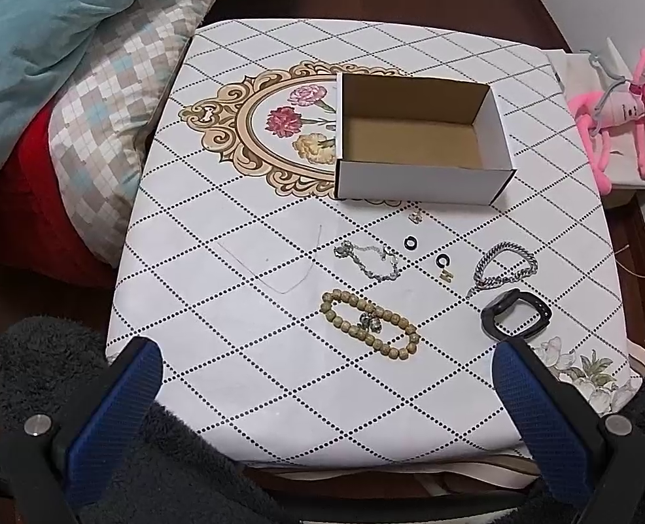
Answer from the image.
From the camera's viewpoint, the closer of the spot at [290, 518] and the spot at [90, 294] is the spot at [290, 518].
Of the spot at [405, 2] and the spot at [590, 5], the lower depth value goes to the spot at [590, 5].
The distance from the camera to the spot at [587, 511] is 47 mm.
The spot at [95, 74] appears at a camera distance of 436 mm.
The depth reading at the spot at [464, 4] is 1232 mm.
